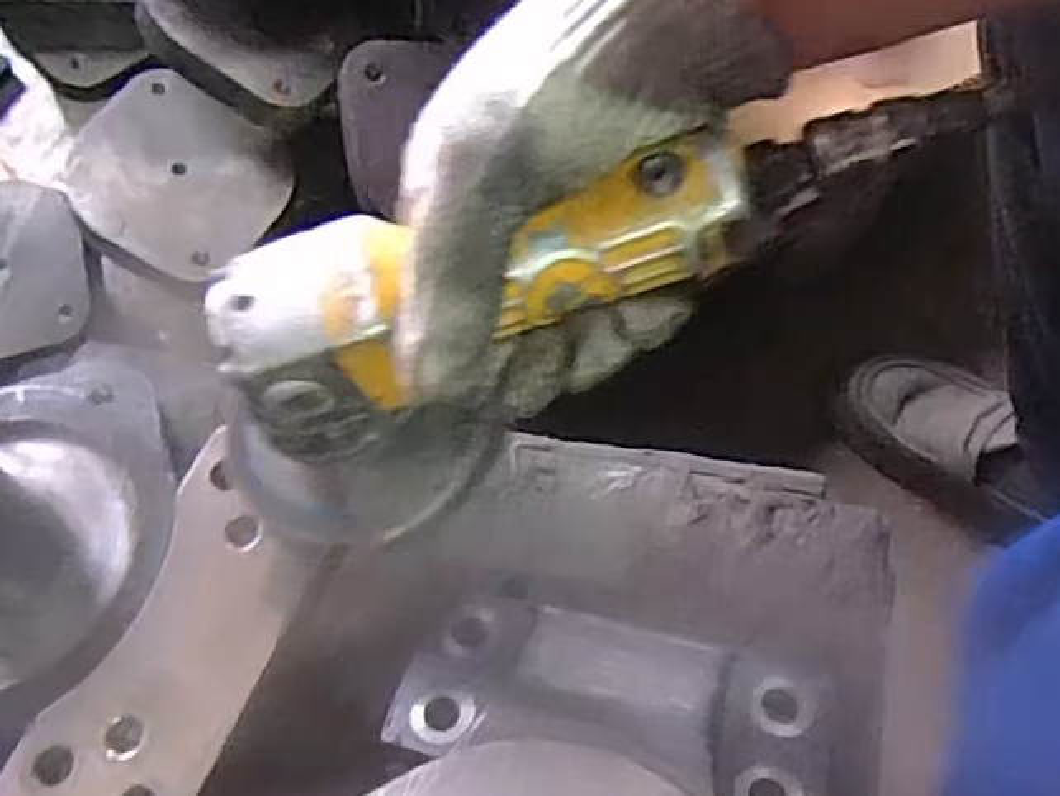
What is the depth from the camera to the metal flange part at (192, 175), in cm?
64.5
